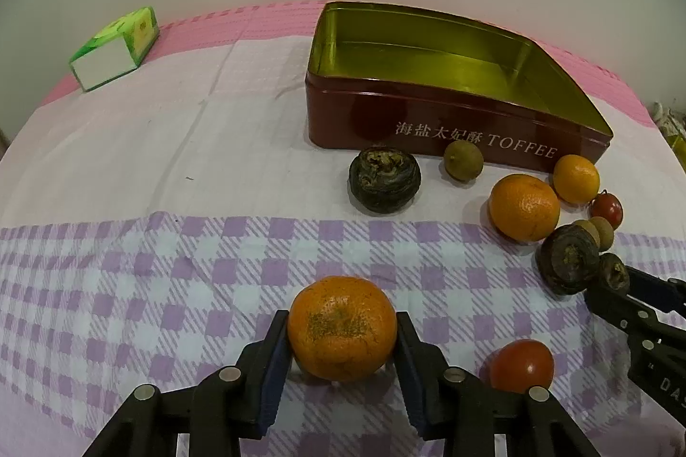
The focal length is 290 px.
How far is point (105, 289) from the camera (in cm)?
12.7
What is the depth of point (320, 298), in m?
0.102
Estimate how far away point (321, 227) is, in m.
0.151
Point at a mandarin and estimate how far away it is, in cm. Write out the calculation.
Location: (342, 328)
Edge pixels: (286, 329), (396, 329)
Size in pixels = 396 - 286 = 110 px
Actual size: about 3.9 cm
Depth = focal length * actual size / size in pixels = 290 * 3.9 / 110 = 10.3 cm
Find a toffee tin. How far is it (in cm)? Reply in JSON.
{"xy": [435, 129], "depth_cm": 15.9}
